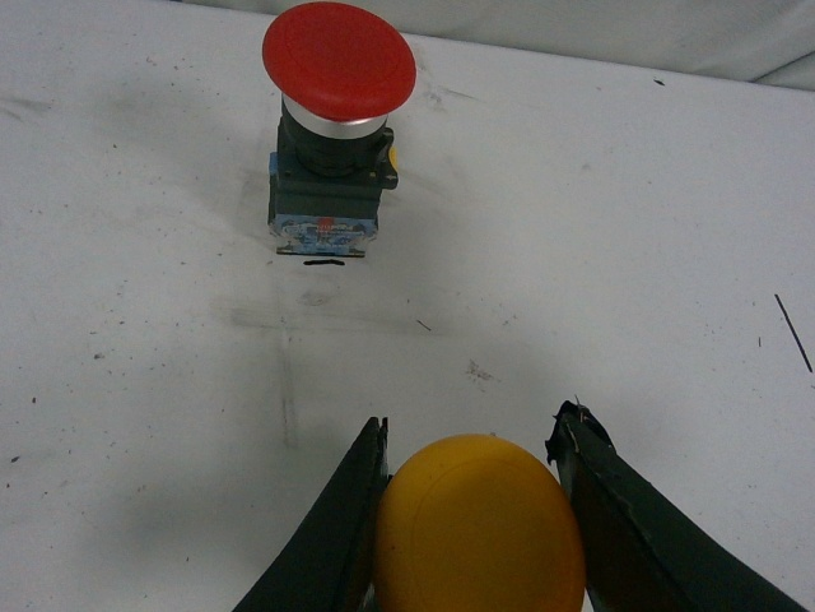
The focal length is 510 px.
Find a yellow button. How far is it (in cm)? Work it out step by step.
Pixel: (476, 522)
Edges: (377, 523), (576, 523)
Size in the image = 576 − 377 = 199 px
Actual size ≈ 3.2 cm
Depth = focal length × actual size / size in the image = 510 × 3.2 / 199 = 8.2 cm
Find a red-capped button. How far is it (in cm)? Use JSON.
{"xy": [335, 128], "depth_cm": 12.9}
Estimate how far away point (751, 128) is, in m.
0.284
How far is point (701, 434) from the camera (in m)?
0.191
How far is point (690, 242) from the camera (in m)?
0.233
